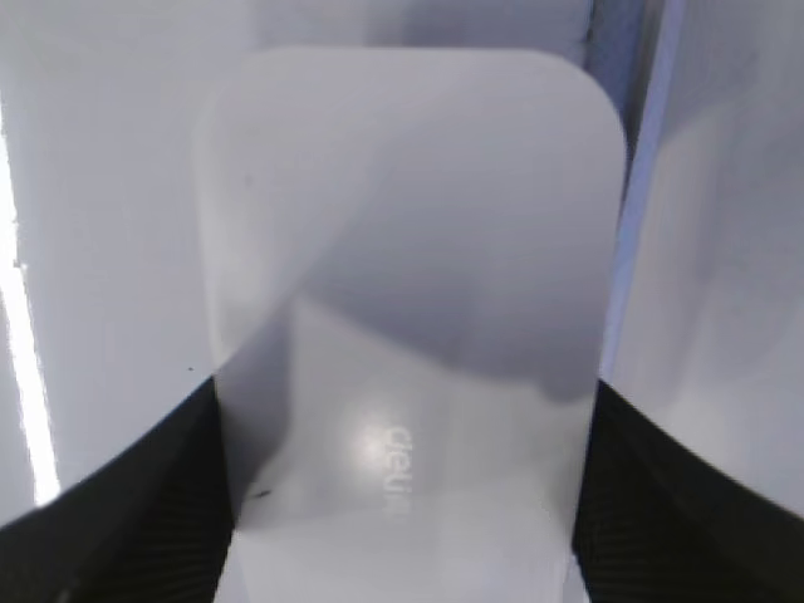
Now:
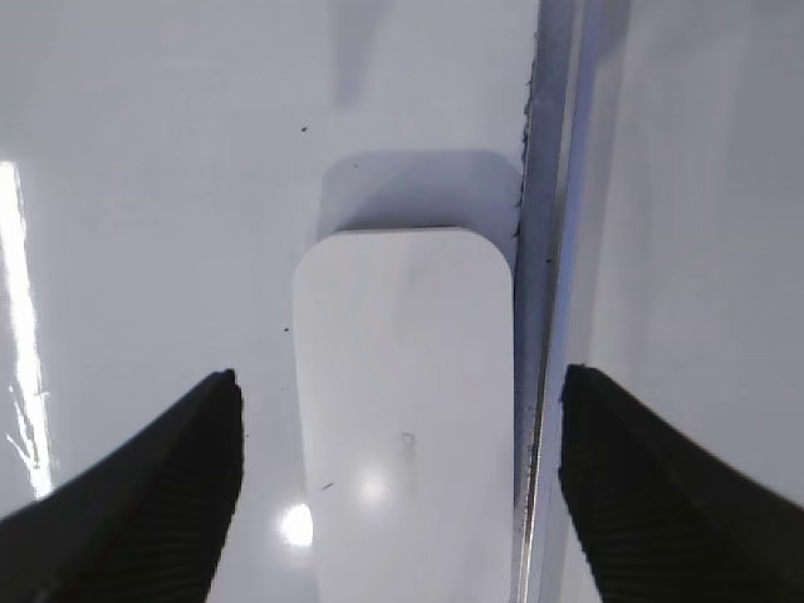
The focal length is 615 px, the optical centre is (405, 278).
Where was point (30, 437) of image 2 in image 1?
out of view
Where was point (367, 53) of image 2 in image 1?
out of view
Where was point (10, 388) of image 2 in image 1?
out of view
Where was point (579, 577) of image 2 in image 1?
hidden
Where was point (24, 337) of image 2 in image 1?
out of view
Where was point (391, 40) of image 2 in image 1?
out of view
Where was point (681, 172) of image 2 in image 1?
out of view
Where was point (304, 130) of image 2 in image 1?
out of view
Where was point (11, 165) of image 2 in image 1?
out of view
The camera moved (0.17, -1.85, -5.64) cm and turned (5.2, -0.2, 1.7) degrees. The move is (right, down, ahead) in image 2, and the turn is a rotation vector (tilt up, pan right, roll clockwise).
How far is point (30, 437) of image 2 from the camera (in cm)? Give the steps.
Same point in image 1: out of view, so can't triangulate
Depth ~ 20.5 cm
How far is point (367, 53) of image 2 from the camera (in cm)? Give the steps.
Same point in image 1: out of view, so can't triangulate
Depth ~ 16.8 cm
